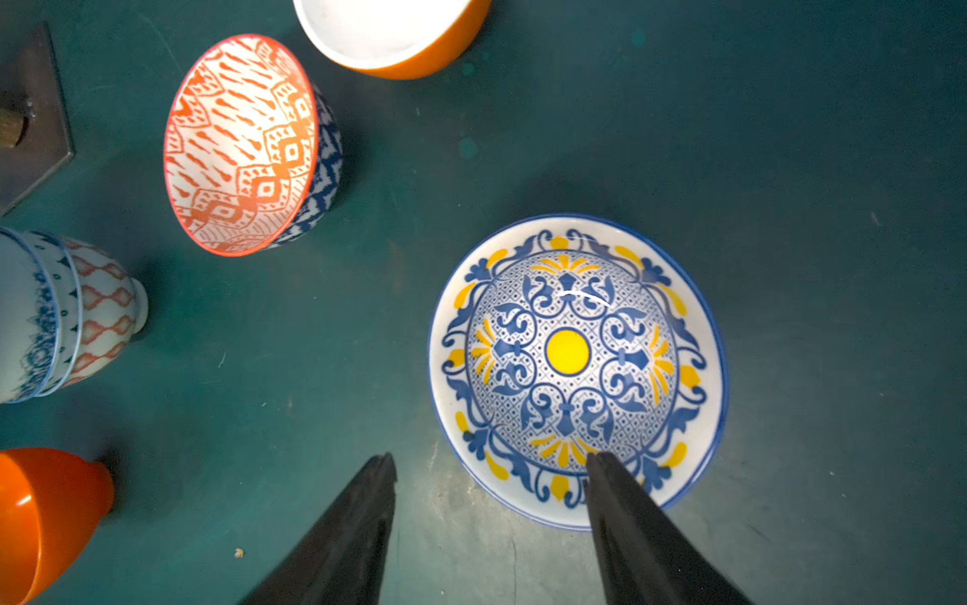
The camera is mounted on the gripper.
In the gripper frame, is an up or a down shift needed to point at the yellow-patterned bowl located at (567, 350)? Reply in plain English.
Shift down.
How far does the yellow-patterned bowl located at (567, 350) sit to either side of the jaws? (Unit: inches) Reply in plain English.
My estimate is 1.6 inches right.
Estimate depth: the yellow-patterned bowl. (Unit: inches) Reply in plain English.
Somewhere near 7.3 inches.
